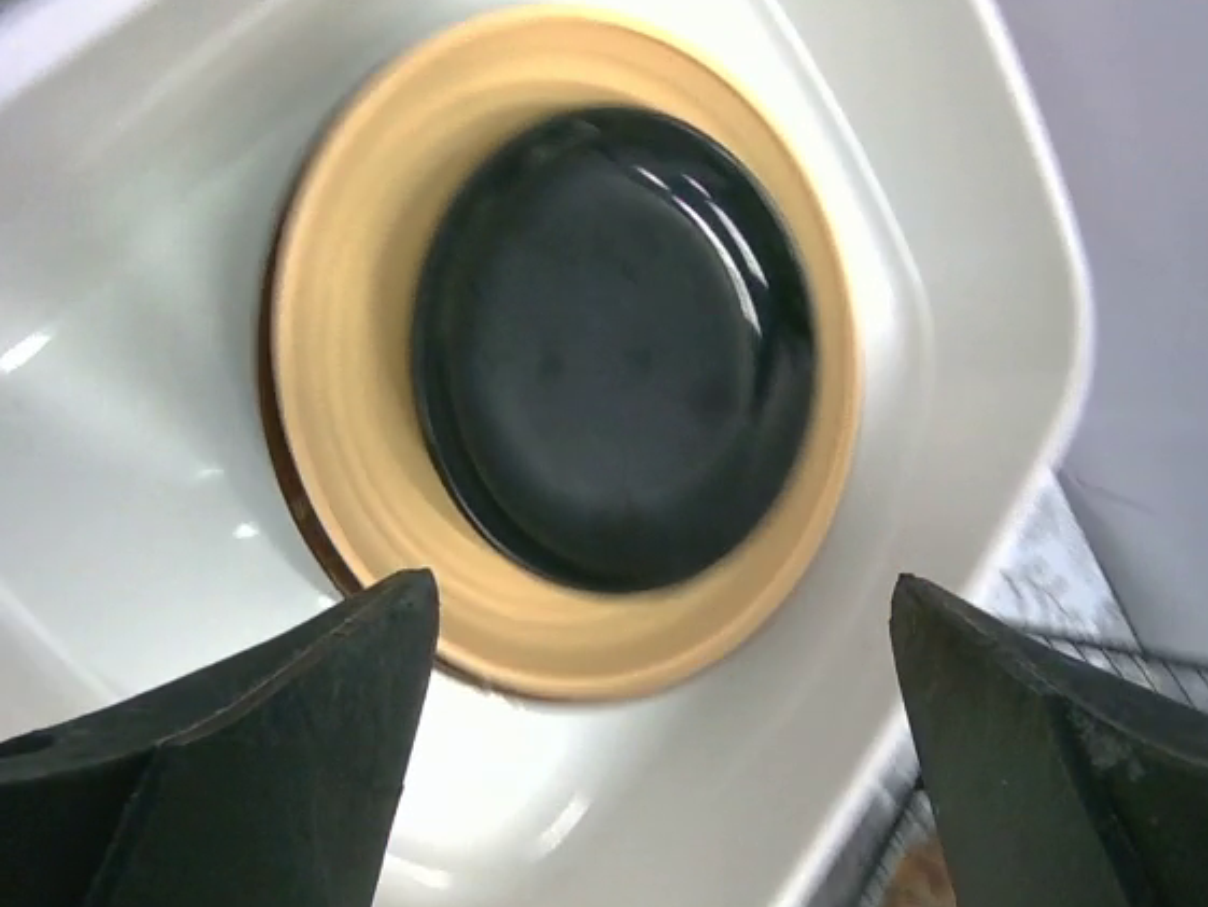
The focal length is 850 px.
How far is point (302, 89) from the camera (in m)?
0.214
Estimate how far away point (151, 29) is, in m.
0.150
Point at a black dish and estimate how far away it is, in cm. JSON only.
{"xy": [614, 335], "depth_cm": 25.9}
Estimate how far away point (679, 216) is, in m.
0.269
